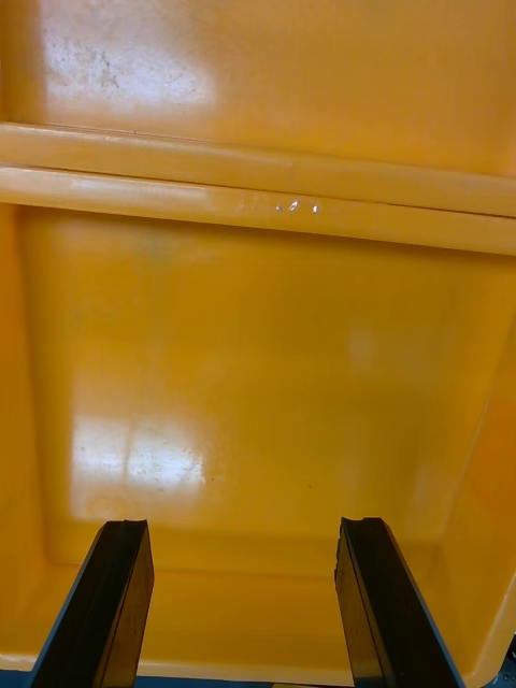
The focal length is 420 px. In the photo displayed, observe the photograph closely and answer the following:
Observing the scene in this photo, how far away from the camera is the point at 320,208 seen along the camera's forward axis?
0.175 meters

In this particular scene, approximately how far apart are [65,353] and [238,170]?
16.5cm

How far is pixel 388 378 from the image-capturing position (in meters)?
0.274

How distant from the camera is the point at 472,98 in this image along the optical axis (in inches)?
8.67

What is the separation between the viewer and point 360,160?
0.172 metres

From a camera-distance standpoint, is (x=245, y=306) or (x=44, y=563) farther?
(x=44, y=563)

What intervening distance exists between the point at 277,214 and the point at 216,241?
2.89 inches

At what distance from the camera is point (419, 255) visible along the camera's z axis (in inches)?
9.74

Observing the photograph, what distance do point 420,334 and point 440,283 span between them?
3.4cm

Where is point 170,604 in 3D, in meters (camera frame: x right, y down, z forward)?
(-0.057, 0.201, 0.310)

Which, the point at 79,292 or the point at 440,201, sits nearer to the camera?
the point at 440,201

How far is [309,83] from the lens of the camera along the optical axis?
0.217 metres

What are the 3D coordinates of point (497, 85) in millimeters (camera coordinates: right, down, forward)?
(130, -130, 218)

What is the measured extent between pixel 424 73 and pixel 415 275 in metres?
0.106

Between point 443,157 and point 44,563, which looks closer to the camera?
point 443,157

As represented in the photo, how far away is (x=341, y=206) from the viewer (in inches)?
6.90

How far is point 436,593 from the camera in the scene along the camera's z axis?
0.322 metres

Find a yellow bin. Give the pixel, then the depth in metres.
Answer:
(259, 376), 0.272 metres
